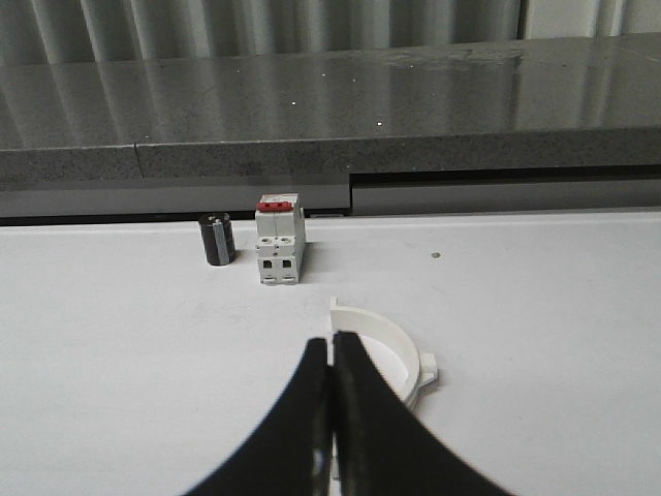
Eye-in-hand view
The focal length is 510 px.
the surface at (331, 42) vs the black cylinder seen at (217, 239) closest: black cylinder seen at (217, 239)
the surface at (560, 364) vs the surface at (34, 183) nearer: surface at (560, 364)
range delta the surface at (474, 122) minus the surface at (247, 407) (inches): 8.0
